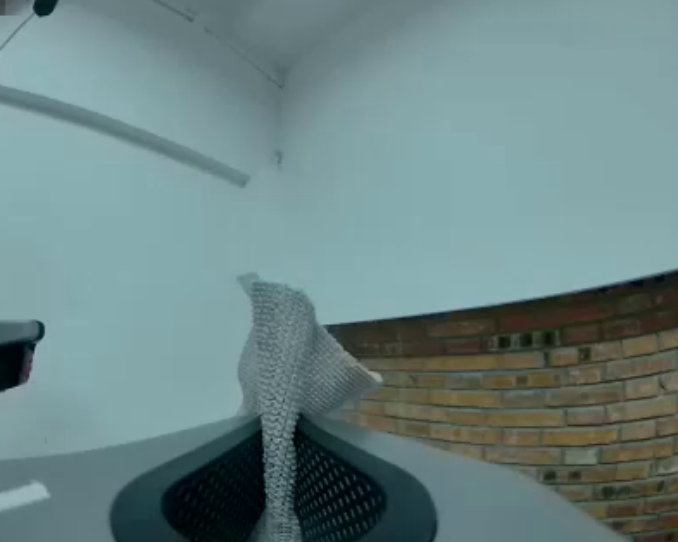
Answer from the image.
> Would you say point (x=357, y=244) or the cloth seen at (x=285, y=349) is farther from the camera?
point (x=357, y=244)
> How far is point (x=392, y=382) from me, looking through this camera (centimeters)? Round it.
92 centimeters
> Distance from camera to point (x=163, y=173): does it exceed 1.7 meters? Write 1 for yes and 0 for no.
0
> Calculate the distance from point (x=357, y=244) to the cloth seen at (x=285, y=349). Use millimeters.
883 millimeters
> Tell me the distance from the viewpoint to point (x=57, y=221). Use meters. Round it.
0.53 meters
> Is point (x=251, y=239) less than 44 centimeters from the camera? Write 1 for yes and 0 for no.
0
